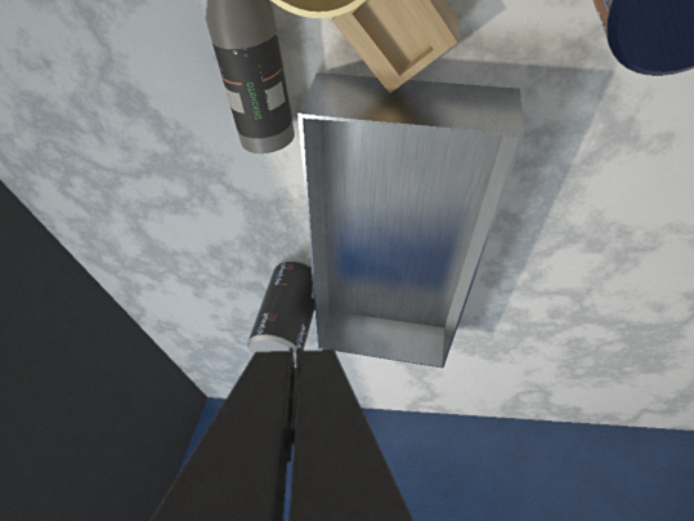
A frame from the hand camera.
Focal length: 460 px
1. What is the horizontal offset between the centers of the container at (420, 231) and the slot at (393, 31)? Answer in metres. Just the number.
0.220
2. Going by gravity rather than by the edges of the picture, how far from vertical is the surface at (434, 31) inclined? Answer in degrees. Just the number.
90
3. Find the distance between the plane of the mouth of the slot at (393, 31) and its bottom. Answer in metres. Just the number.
0.010
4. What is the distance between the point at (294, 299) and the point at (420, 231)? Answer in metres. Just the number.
0.167
